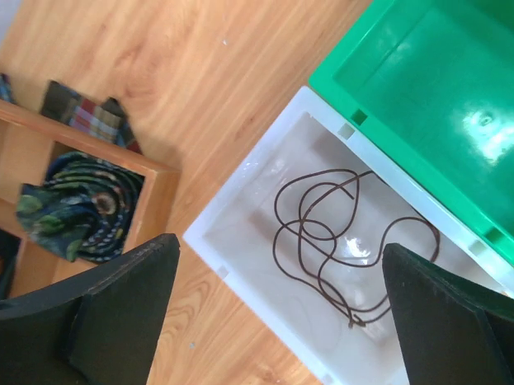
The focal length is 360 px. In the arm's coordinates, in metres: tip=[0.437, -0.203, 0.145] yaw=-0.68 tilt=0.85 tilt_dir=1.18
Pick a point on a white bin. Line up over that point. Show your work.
White bin: at (309, 143)
Spot straight below the gripper: (334, 215)
Gap right in the picture ~ -0.020 m
Gap up in the picture ~ 0.055 m
Picture right, in the arm's axes = (cos(yaw), sin(yaw)) = (cos(-0.68), sin(-0.68)) = (0.778, -0.629)
Picture up, in the arm's axes = (-sin(yaw), cos(yaw)) = (0.629, 0.778)
Move = gap right * picture right + gap up * picture up = -0.020 * (0.778, -0.629) + 0.055 * (0.629, 0.778) = (0.019, 0.055) m
Target = tip + move = (0.437, -0.203) + (0.019, 0.055) = (0.456, -0.148) m
Distance to move = sqrt(0.019**2 + 0.055**2) = 0.058 m
Already lined up (within 0.02 m)? 0.058 >= 0.02, so no
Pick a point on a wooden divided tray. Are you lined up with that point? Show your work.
Wooden divided tray: at (6, 140)
Spot straight below the gripper: (334, 215)
Gap right in the picture ~ -0.302 m
Gap up in the picture ~ 0.058 m
Picture right, in the arm's axes = (cos(yaw), sin(yaw)) = (cos(-0.68), sin(-0.68)) = (0.778, -0.629)
Picture up, in the arm's axes = (-sin(yaw), cos(yaw)) = (0.629, 0.778)
Move = gap right * picture right + gap up * picture up = -0.302 * (0.778, -0.629) + 0.058 * (0.629, 0.778) = (-0.198, 0.235) m
Target = tip + move = (0.437, -0.203) + (-0.198, 0.235) = (0.239, 0.032) m
Distance to move = sqrt((-0.198)**2 + 0.235**2) = 0.307 m
Lined up (within 0.02 m)? 0.307 >= 0.02, so no
